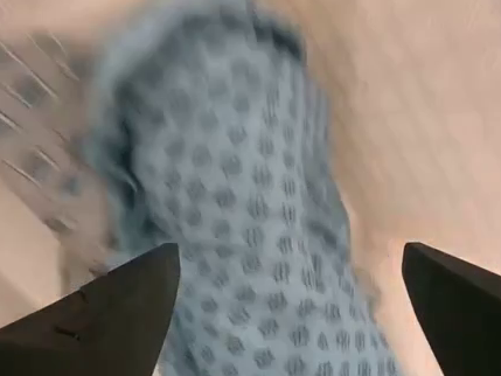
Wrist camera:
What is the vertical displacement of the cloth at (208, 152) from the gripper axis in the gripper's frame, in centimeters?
Up: 1.2 centimeters

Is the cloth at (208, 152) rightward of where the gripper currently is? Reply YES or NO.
NO

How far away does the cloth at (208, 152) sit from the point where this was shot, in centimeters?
Roughly 17.4 centimeters

